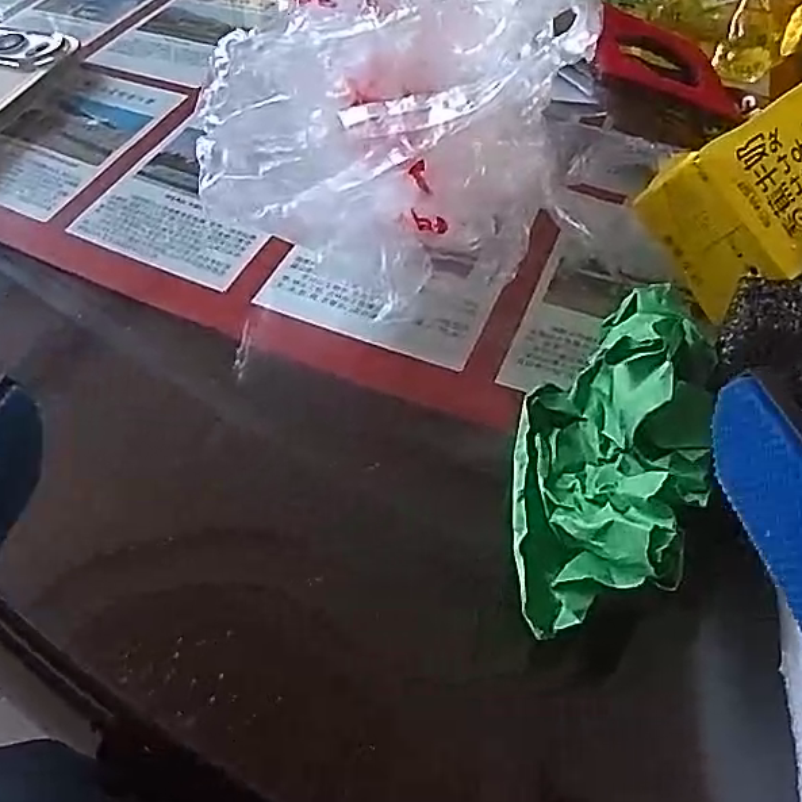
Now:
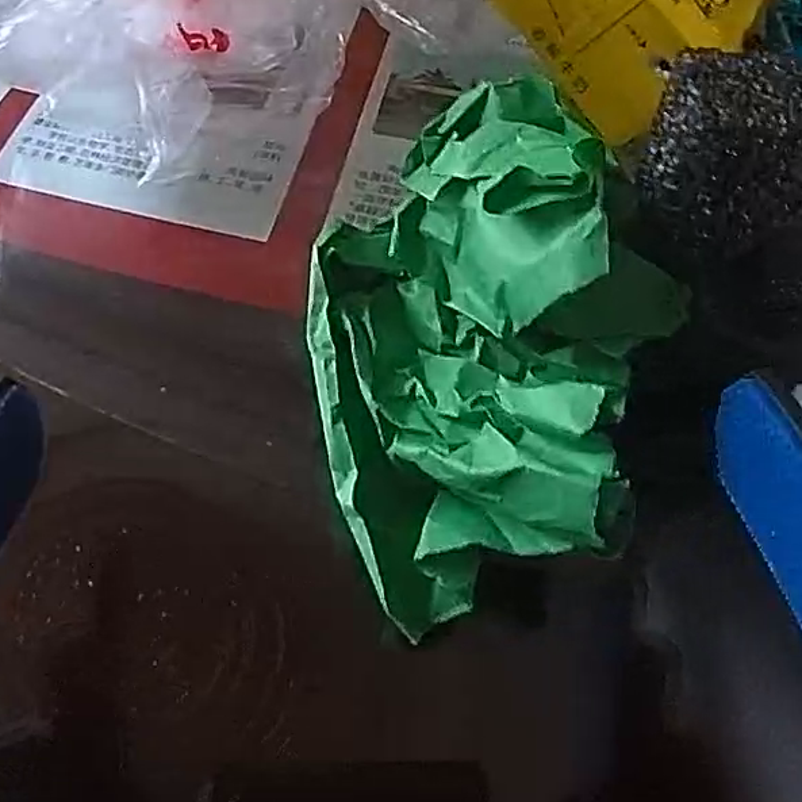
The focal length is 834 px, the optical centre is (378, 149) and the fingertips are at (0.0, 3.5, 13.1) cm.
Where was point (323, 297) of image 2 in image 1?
[526, 427]
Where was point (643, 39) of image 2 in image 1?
[739, 252]
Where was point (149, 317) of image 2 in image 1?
[367, 414]
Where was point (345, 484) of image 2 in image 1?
[518, 539]
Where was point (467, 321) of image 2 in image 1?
[613, 443]
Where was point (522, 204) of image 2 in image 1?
[630, 358]
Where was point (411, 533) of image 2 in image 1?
[554, 571]
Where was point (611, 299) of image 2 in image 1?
[692, 423]
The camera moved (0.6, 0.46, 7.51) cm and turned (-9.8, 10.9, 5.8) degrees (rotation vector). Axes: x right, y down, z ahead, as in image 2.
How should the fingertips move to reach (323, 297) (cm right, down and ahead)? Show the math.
In image 1: (526, 427)
Lens distortion: too large to triangulate
Depth by eye ≈ 12.6 cm
Right of the camera = (x − centre x) × depth ÷ focal length = (323 − 378) × 12.6 ÷ 834 = -0.8 cm
Down from the camera = (y − centre y) × depth ÷ focal length = (297 − 149) × 12.6 ÷ 834 = 2.2 cm
Offset = (right, down, depth) − fingertips = (-0.8, 2.2, 12.6) − (0.0, 3.5, 13.1) = (-0.8, -1.3, -0.5) cm
Would closing now pinch that exact spot? maybe
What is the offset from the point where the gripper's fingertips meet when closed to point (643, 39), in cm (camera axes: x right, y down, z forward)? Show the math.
In image 1: (739, 252)
Lens distortion: too large to triangulate
Depth by eye ≈ 16.9 cm
Right of the camera ≈ 5.6 cm
Down from the camera ≈ -2.3 cm
Offset = (right, down, depth) − fingertips = (5.6, -2.3, 16.9) − (0.0, 3.5, 13.1) = (5.6, -5.8, 3.8) cm
Would closing now pinch that exact spot? no
